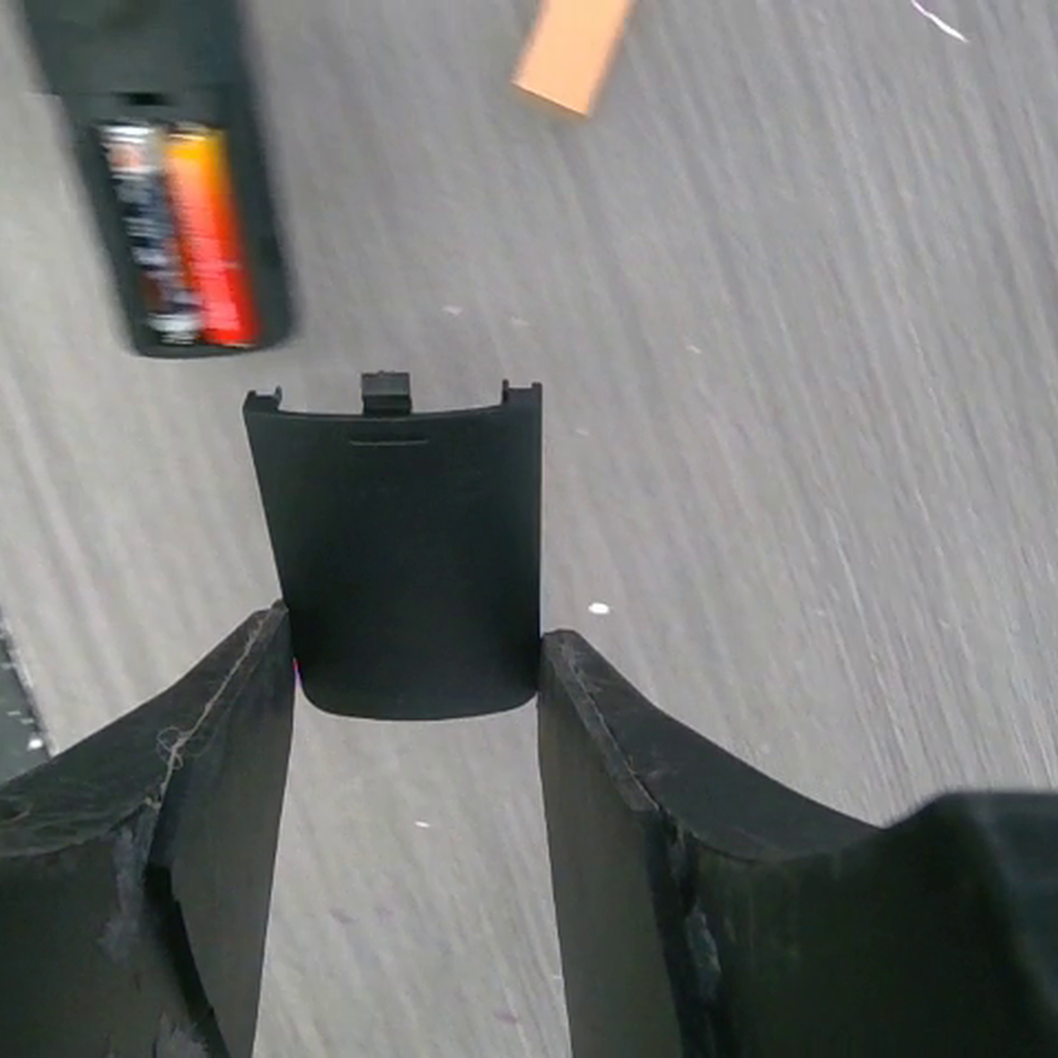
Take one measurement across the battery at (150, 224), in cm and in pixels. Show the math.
True span ≈ 4.4 cm
Edge pixels: (129, 121), (175, 341)
Span in the image = √((175 - 129)² + (341 - 121)²) = 225 px
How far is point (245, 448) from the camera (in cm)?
31.6
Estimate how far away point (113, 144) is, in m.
0.171
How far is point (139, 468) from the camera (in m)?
0.312
